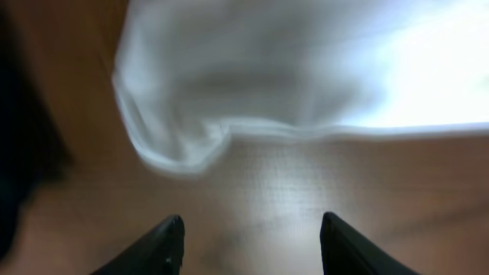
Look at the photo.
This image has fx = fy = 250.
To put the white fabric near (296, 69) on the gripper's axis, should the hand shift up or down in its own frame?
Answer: up
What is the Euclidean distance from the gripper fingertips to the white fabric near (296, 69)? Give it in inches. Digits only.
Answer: 3.6
